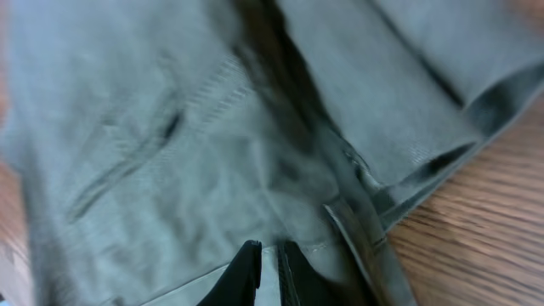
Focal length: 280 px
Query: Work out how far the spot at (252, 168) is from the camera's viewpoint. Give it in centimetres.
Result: 12.0 centimetres
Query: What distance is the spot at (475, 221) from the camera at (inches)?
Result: 3.3 inches
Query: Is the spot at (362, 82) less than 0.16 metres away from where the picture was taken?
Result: yes
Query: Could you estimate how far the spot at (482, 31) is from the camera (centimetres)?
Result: 7.4 centimetres
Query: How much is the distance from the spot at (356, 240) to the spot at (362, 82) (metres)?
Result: 0.056 metres
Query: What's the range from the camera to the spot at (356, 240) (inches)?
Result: 3.9 inches
